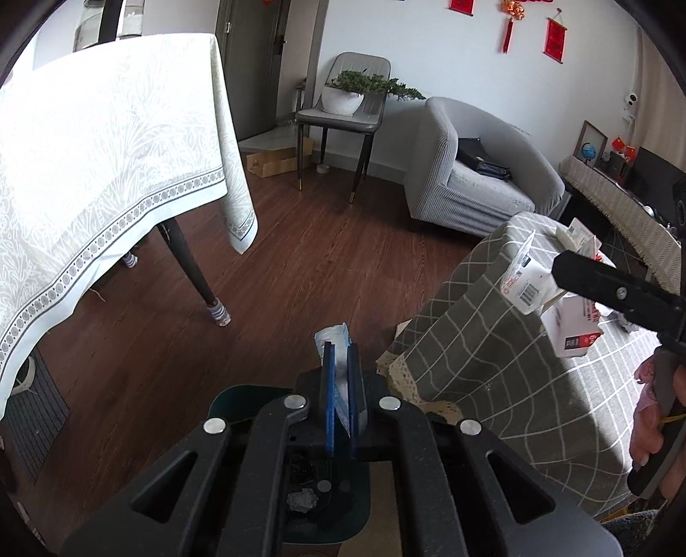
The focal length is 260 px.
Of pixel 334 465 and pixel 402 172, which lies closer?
pixel 334 465

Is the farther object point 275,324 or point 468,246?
point 468,246

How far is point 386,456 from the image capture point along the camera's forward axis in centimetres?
6.7

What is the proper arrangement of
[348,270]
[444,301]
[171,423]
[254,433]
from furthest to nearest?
[348,270], [171,423], [444,301], [254,433]

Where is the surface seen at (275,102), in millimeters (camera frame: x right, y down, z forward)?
(-674, -1885, 2197)

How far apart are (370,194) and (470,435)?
4.959 feet

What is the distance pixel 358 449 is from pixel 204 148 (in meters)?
0.418

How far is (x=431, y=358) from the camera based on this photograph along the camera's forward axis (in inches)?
12.01

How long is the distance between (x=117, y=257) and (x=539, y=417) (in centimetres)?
49.5

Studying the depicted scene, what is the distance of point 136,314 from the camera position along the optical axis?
26.66 inches

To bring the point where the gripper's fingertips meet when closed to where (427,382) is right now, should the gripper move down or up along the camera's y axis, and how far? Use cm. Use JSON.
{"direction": "down", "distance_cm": 8.5}

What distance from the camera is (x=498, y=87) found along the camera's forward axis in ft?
3.344

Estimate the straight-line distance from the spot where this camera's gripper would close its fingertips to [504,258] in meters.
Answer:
0.218

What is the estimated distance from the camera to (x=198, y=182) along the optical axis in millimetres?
343

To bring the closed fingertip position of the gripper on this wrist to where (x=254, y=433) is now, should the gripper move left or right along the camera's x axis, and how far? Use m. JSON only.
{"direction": "left", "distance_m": 0.024}

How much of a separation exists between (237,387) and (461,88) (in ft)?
5.696

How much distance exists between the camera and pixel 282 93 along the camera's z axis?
2152mm

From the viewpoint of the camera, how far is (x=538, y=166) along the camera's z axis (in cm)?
92.4

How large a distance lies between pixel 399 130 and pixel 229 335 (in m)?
1.450

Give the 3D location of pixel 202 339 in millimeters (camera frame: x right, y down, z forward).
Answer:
(-400, 160, 675)

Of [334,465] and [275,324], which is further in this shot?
[275,324]

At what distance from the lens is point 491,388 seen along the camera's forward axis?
238 mm

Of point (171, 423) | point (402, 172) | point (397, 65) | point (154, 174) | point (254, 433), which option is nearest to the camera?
point (254, 433)

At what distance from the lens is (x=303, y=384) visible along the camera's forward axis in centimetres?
9.6

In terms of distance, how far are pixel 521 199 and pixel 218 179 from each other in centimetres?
120.2

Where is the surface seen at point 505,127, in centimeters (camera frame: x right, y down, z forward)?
(94.4, -90.4, 109.5)

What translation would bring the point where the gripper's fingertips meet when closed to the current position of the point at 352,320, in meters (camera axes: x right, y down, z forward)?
(0.035, 0.076, 0.678)
